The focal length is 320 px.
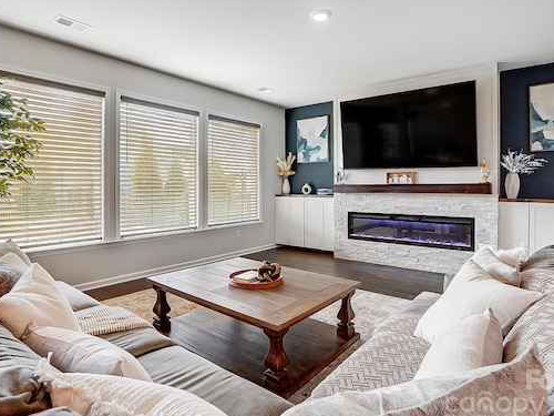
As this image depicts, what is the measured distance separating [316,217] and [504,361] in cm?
486

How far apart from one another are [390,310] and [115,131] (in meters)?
3.68

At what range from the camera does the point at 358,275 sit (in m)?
4.32

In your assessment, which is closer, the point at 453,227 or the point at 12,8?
the point at 12,8

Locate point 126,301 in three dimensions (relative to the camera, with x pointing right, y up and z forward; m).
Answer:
(-1.53, -0.95, 3.39)

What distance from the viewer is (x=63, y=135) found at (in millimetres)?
3575

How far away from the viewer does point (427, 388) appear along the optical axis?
0.63 m

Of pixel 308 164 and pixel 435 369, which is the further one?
pixel 308 164

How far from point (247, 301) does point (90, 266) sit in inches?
101

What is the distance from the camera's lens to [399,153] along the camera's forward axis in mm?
4748

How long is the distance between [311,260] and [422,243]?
1691 millimetres

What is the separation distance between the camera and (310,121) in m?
6.10

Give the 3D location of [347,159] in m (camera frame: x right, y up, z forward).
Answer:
(1.16, 0.81, 5.28)

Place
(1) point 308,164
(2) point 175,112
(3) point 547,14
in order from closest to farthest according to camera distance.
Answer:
(3) point 547,14 < (2) point 175,112 < (1) point 308,164

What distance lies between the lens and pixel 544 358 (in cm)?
80

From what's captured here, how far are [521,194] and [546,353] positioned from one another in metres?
4.30

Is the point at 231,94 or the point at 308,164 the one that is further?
the point at 308,164

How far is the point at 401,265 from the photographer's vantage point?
4.73 meters

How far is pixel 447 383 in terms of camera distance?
0.63m

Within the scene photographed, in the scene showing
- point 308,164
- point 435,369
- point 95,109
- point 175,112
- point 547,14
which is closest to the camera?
point 435,369

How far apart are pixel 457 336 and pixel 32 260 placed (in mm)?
3891

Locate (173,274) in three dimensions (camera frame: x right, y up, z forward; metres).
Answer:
(-0.89, -0.57, 2.83)

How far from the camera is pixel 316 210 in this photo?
583cm
